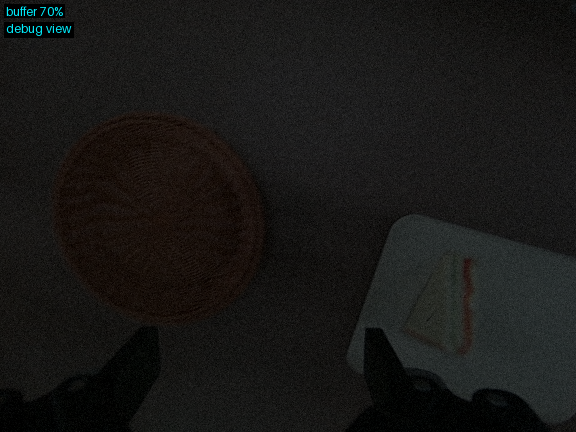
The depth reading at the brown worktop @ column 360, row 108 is 47.6 cm.
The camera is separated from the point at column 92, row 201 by 50.3 cm.
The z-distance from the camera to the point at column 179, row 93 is 48.3 cm.
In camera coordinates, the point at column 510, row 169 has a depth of 48.3 cm.
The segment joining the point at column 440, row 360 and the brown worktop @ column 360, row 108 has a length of 40.7 cm.
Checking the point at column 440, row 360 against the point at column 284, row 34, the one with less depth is the point at column 284, row 34.
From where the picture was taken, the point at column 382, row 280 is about 52.4 cm away.
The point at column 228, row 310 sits 55.0 cm from the camera.
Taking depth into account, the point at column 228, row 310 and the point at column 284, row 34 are 40.8 cm apart.
